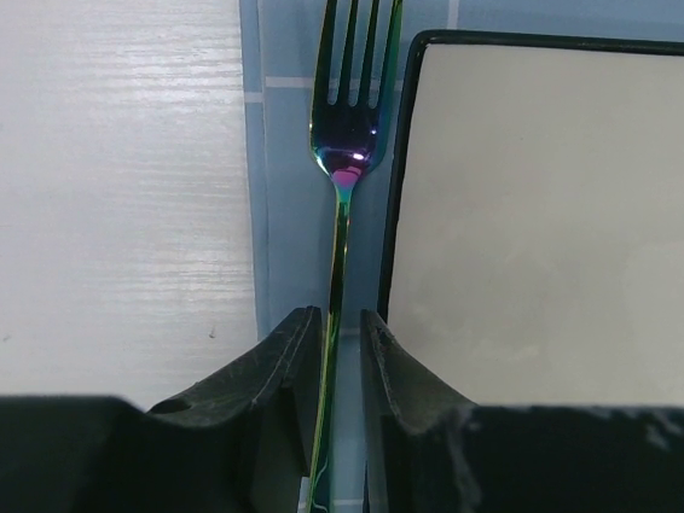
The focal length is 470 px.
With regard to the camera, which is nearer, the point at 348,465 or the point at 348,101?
the point at 348,101

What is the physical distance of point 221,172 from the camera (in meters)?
0.148

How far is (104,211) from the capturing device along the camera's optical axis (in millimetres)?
150

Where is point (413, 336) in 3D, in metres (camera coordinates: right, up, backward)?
(0.026, -0.028, -0.168)

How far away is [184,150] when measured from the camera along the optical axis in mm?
145

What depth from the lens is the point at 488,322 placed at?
6.60 inches

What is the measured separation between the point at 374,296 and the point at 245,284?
0.044 m

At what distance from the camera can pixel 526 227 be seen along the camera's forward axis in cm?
15.4

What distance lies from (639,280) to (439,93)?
0.099 meters

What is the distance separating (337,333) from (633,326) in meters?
0.108

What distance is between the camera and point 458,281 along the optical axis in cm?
16.1

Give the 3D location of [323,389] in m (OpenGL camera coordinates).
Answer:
(-0.007, -0.048, -0.170)

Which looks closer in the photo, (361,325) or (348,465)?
(361,325)

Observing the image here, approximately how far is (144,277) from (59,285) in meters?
0.028

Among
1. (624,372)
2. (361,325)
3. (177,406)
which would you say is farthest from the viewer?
(624,372)

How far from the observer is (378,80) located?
5.52 inches

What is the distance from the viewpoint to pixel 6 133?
0.141 meters

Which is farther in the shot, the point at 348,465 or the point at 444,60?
the point at 348,465

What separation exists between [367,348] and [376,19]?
0.298 ft

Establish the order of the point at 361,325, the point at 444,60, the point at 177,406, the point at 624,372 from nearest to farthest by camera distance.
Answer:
1. the point at 177,406
2. the point at 444,60
3. the point at 361,325
4. the point at 624,372

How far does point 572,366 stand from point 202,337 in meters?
0.136

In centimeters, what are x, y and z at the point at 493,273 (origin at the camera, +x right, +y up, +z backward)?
(5.2, -0.6, -16.0)

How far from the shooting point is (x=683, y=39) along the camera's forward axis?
0.464ft
